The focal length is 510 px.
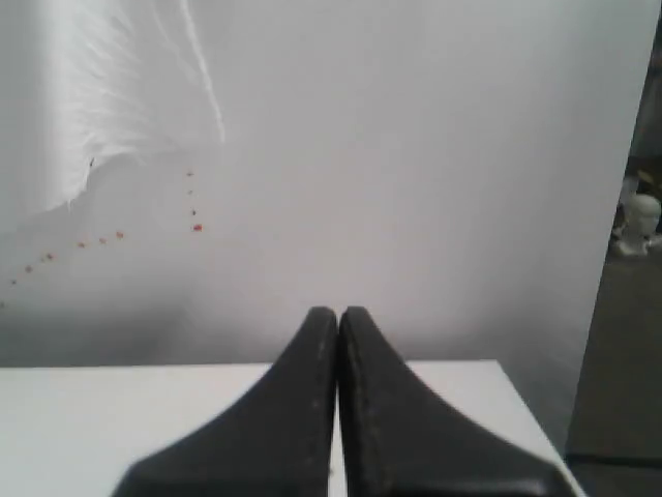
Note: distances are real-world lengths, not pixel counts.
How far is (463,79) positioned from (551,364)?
375 millimetres

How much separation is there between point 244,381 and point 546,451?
1.021 ft

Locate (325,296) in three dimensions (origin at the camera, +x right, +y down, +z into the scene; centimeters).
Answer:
(-0.6, 8.3, 62.1)

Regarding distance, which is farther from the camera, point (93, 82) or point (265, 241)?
point (265, 241)

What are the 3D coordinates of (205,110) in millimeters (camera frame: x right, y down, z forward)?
(-132, -125, 541)

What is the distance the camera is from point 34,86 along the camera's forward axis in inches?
19.27

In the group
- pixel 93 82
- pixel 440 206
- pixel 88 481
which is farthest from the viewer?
pixel 440 206

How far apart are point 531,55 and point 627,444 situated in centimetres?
148.7

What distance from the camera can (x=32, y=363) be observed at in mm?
620

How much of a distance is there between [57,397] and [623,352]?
83.43 inches

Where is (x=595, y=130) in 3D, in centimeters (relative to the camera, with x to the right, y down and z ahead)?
(28.3, -10.4, 54.9)

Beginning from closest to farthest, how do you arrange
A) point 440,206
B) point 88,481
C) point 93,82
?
1. point 88,481
2. point 93,82
3. point 440,206

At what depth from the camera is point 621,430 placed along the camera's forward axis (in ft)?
5.272

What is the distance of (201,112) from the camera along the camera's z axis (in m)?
0.541

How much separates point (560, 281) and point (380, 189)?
9.66 inches

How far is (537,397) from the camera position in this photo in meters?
0.663

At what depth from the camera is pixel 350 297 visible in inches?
24.50

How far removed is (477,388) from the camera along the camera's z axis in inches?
22.62

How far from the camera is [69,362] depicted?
62.6 centimetres

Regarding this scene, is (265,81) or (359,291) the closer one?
(265,81)

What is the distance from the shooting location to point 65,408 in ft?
1.654

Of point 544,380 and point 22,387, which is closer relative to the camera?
point 22,387

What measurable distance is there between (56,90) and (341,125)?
0.282 m
